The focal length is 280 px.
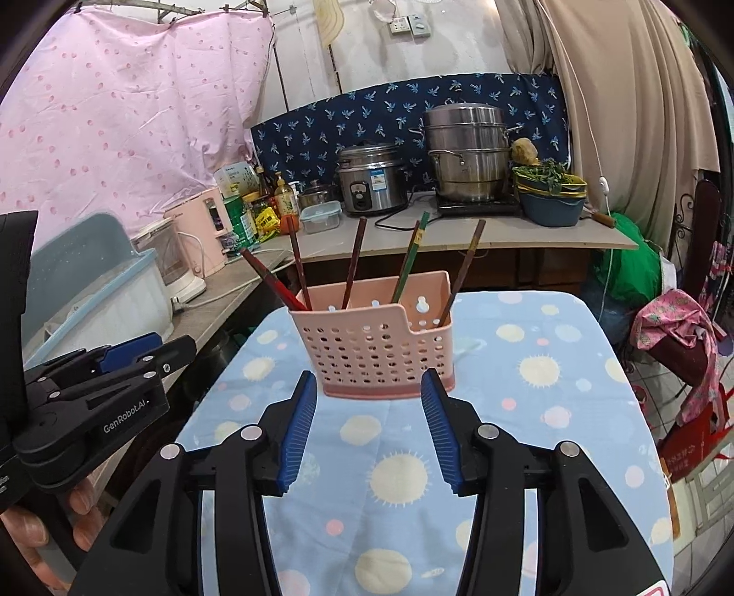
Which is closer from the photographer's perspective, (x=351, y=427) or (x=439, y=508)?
(x=439, y=508)

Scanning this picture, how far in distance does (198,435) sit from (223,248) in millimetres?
619

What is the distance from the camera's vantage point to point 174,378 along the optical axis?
401 millimetres

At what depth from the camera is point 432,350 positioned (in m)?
0.32

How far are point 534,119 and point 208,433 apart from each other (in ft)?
4.61

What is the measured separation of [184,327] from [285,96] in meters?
1.23

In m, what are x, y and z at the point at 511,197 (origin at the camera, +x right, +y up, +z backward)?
(0.469, 0.365, -0.802)

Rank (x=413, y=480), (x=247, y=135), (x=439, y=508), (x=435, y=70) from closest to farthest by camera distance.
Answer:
(x=439, y=508) < (x=413, y=480) < (x=435, y=70) < (x=247, y=135)

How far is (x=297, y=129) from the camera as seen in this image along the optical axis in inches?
43.15

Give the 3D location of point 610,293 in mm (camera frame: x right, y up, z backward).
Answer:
(842, 50, -722)

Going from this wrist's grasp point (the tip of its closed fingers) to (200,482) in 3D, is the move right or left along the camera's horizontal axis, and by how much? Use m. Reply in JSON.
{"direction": "left", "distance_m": 0.050}

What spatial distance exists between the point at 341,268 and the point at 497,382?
666 millimetres

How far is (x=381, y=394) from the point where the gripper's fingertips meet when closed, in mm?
252

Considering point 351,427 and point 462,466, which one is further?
point 351,427

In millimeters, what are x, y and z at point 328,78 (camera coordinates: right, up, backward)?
(-192, 1083, -1008)

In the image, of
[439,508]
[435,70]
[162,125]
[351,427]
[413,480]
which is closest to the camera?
[439,508]

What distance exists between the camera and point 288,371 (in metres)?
0.45

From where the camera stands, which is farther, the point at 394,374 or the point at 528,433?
the point at 394,374

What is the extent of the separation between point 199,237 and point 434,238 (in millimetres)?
666

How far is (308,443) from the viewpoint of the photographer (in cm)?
32.8

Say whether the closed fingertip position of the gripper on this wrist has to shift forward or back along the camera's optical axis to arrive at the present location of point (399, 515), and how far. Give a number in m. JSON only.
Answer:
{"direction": "forward", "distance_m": 0.100}

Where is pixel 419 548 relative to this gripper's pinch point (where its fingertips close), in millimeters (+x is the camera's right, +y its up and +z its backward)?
(47, -191, -66)

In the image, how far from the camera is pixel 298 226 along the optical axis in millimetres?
1030

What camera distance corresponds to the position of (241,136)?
1049 millimetres

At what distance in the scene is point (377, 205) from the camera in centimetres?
96.0

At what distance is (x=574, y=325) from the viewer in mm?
394

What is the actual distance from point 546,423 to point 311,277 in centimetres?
83.5
